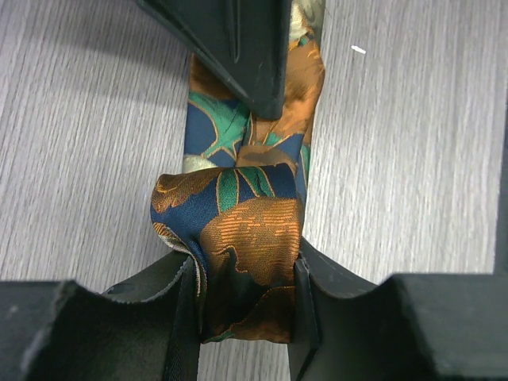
### Estimate how far the necktie seen at (230, 212) sits to the left or right of the gripper tips.
4 mm to the left

